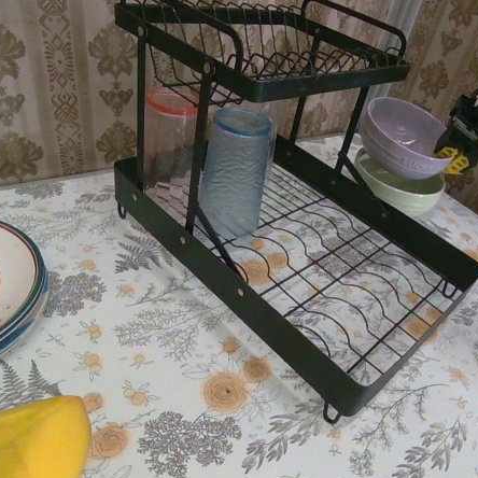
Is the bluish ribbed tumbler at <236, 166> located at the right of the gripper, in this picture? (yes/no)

No

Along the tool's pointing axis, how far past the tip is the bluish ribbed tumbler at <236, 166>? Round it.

Around 40 centimetres

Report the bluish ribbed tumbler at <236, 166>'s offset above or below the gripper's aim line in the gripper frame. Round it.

Down by 4 centimetres

